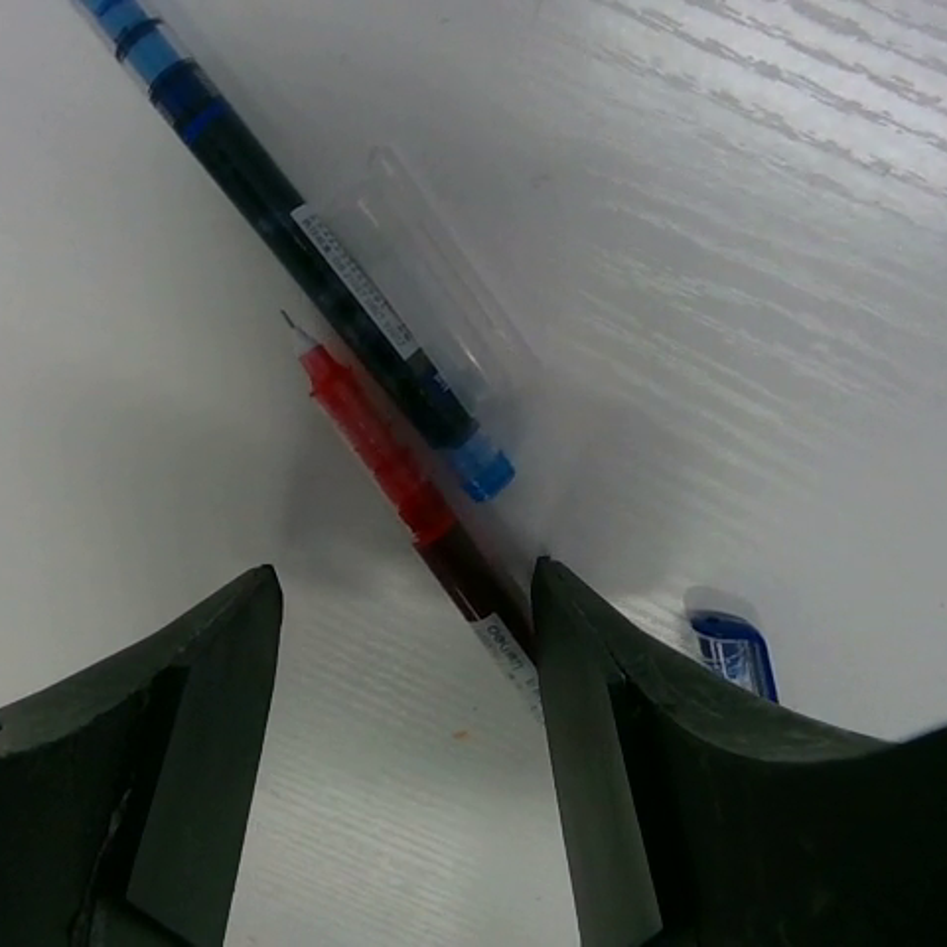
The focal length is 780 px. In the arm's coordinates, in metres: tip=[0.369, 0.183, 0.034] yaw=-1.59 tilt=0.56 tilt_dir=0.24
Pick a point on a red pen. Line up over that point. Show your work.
Red pen: pixel (448, 551)
Spot straight below the gripper: (409, 569)
Error right in the image: about 0.009 m
Error up in the image: about 0.008 m
Image right, in the arm's axes = (cos(yaw), sin(yaw)) = (cos(-1.59), sin(-1.59)) = (-0.019, -1.000)
Image up, in the arm's axes = (-sin(yaw), cos(yaw)) = (1.000, -0.019)
Move = error right * image right + error up * image up = 0.009 * (-0.019, -1.000) + 0.008 * (1.000, -0.019) = (0.008, -0.009) m
Goal = tip + move = (0.369, 0.183) + (0.008, -0.009) = (0.377, 0.174) m
Length of the move = sqrt(0.008^2 + (-0.009)^2) = 0.012 m
Already lined up (within 0.02 m)? 0.012 < 0.02, so yes
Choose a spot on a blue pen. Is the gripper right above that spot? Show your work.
Blue pen: pixel (184, 97)
Spot straight below the gripper: (409, 569)
Error right in the image: about -0.032 m
Error up in the image: about 0.083 m
Image right, in the arm's axes = (cos(yaw), sin(yaw)) = (cos(-1.59), sin(-1.59)) = (-0.019, -1.000)
Image up, in the arm's axes = (-sin(yaw), cos(yaw)) = (1.000, -0.019)
Move = error right * image right + error up * image up = -0.032 * (-0.019, -1.000) + 0.083 * (1.000, -0.019) = (0.084, 0.030) m
Goal = tip + move = (0.369, 0.183) + (0.084, 0.030) = (0.453, 0.213) m
Length of the move = sqrt(0.084^2 + 0.030^2) = 0.089 m
Lined up (within 0.02 m)? 0.089 >= 0.02, so no
